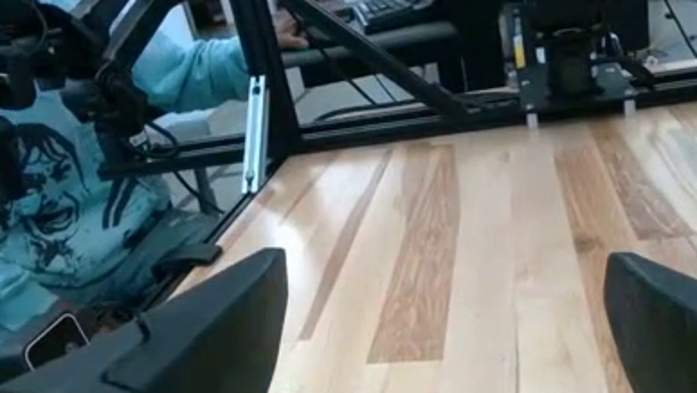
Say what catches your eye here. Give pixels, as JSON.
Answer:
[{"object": "teal hoodie", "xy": [17, 190]}]

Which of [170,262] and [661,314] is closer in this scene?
[661,314]

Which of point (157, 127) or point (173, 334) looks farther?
point (157, 127)

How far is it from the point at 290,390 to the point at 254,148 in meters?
0.39

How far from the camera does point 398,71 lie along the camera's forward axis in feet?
2.24

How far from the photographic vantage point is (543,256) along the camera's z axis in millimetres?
414

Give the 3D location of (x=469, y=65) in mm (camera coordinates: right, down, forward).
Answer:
(228, -246, 1080)

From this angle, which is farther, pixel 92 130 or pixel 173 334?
pixel 92 130

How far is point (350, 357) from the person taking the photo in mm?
363

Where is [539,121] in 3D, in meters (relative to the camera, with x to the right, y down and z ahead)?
(0.222, -0.087, 0.662)

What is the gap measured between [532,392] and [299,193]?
37.7cm

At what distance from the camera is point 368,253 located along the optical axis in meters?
0.48

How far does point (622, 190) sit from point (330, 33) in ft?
1.24

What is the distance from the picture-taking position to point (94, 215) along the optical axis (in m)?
0.80

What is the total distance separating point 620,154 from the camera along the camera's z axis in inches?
21.32

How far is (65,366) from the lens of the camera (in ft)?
0.22

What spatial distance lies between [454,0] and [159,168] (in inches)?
23.08

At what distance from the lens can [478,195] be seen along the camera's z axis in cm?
52.9
